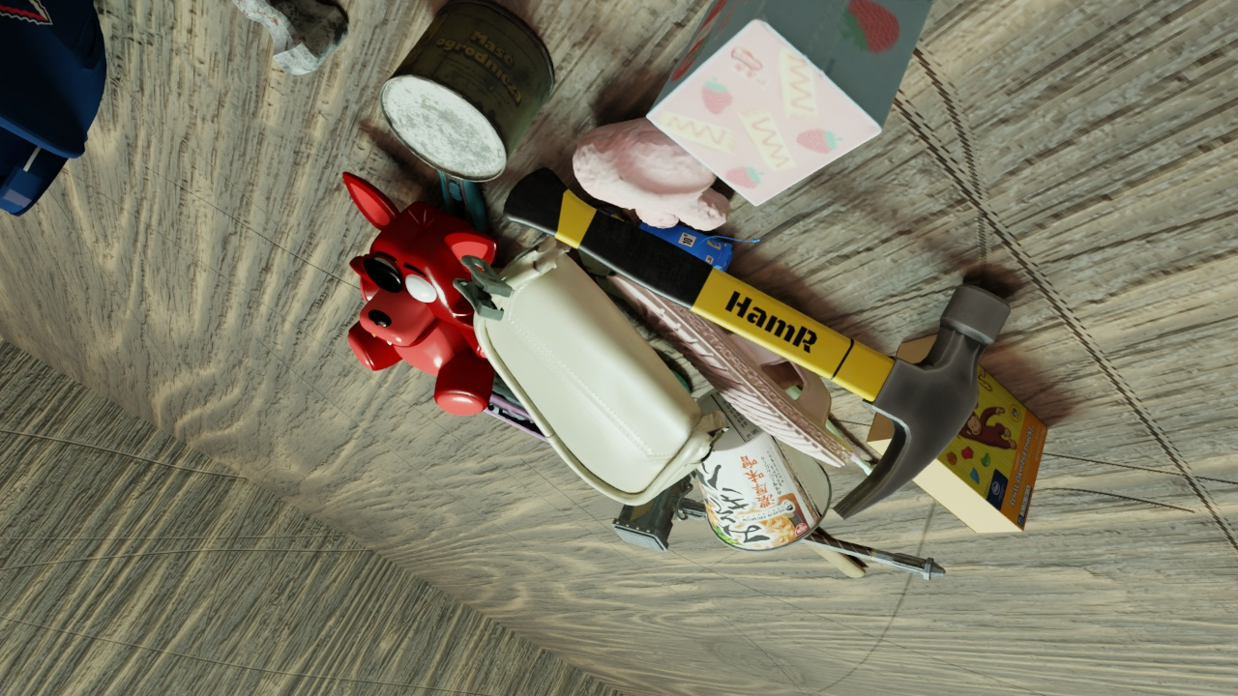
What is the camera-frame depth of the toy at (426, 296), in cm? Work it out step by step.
Edge pixels: (344, 173), (483, 410)
True span parallel to the image plane ≈ 24.1 cm
Span in the image = √((483 - 344)² + (410 - 173)²) = 275 px
Focal length ≈ 890 px
Distance from the camera = focal length · true span / span in the image = 890 · 24.1 / 275 = 78.0 cm
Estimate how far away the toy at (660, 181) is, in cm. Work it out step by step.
Edge pixels: (579, 140), (728, 214)
True span parallel to the image plane ≈ 11.1 cm
Span in the image = √((728 - 579)² + (214 - 140)²) = 166 px
Distance from the camera = focal length · true span / span in the image = 890 · 11.1 / 166 = 59.5 cm
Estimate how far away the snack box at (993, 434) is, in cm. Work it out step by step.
Edge pixels: (877, 413), (1023, 529)
True span parallel to the image plane ≈ 13.7 cm
Span in the image = √((1023 - 877)² + (529 - 413)²) = 186 px
Distance from the camera = focal length · true span / span in the image = 890 · 13.7 / 186 = 65.6 cm
